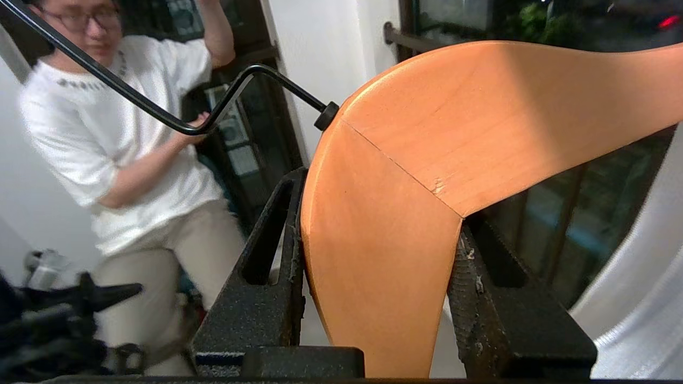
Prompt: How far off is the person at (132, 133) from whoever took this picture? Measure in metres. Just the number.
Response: 1.046

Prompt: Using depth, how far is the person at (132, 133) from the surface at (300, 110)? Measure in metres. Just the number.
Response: 0.622

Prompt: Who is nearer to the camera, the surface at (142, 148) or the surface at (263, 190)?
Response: surface at (142, 148)

